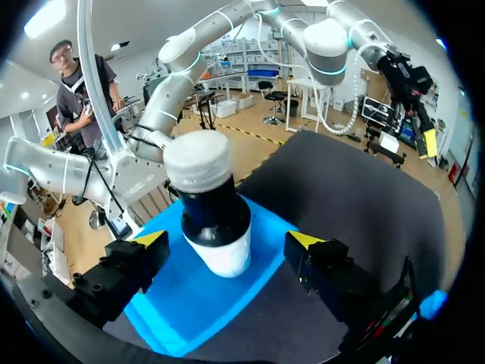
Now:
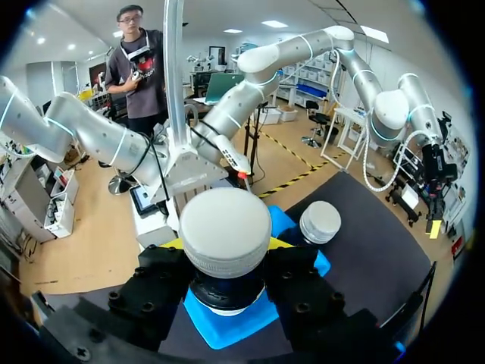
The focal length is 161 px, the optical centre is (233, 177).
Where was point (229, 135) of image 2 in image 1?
[165, 129]
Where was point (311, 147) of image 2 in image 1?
[275, 125]
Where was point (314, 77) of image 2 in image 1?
[262, 59]
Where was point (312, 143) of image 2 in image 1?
[275, 121]
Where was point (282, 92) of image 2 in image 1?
[235, 83]
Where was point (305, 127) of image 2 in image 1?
[265, 108]
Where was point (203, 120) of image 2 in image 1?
[138, 123]
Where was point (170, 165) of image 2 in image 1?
[113, 176]
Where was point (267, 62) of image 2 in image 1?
[186, 45]
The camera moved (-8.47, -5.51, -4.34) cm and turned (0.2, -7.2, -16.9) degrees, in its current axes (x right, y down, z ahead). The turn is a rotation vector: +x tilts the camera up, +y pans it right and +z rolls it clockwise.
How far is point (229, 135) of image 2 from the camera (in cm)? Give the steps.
In image 1: (165, 129)
Lens distortion: too large to triangulate
Depth ~ 51.2 cm
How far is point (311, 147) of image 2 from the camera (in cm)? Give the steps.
In image 1: (275, 125)
Lens distortion: too large to triangulate
Depth ~ 216.6 cm
